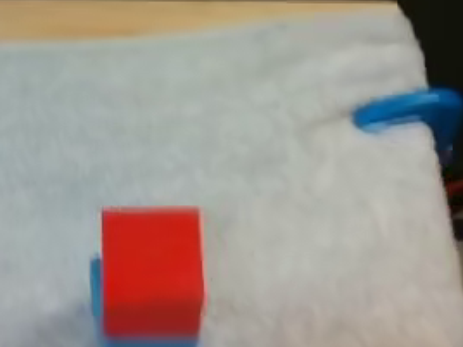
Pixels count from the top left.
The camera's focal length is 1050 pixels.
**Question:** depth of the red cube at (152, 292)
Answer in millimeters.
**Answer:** 393 mm.

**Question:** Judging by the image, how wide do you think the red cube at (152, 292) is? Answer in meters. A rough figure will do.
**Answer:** 0.04 m.

